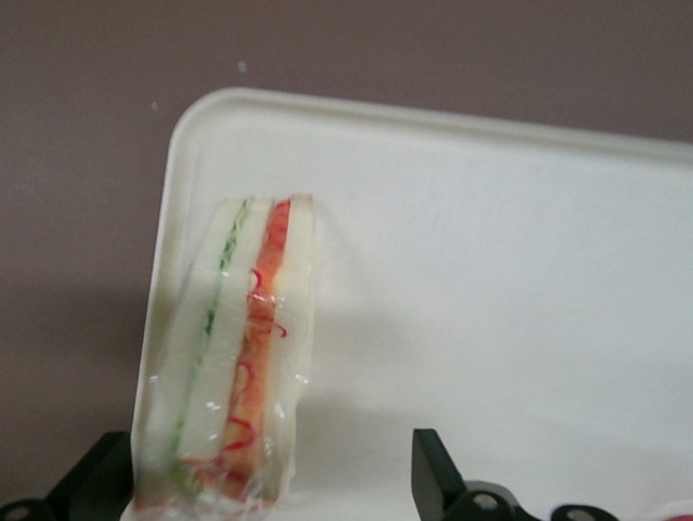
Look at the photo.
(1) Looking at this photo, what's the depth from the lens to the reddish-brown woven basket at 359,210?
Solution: reddish-brown woven basket not visible
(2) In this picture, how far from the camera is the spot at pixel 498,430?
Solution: 241 millimetres
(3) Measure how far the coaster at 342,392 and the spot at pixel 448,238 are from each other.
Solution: not visible
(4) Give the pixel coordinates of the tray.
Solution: 494,281
